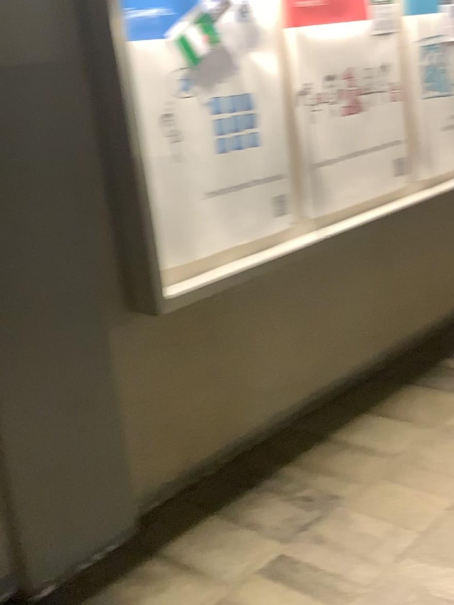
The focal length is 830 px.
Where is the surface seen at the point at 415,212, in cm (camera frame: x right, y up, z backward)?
(91, 43, -398)

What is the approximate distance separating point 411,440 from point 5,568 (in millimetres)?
1585

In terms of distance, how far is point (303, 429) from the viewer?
11.4 ft

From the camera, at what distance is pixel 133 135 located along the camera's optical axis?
2627mm

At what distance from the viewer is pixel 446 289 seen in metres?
4.28

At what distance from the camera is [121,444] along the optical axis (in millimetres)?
2800

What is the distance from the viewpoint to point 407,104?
3846mm

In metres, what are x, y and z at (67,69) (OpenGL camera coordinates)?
(-0.48, 0.69, -2.41)

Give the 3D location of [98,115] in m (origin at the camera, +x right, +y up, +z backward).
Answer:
(-0.41, 0.59, -2.57)

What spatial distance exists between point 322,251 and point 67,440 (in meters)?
1.43

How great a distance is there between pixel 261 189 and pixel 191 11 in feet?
2.71

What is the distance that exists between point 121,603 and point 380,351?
187 centimetres

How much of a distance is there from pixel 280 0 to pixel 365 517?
1.92 meters

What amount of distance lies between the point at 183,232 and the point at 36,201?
73cm

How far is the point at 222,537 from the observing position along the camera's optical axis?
2803 mm

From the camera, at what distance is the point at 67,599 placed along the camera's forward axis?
2.60m

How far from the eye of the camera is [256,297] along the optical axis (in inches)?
131

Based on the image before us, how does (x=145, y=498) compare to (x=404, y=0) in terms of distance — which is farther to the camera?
(x=404, y=0)

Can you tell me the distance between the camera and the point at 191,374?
3112 millimetres
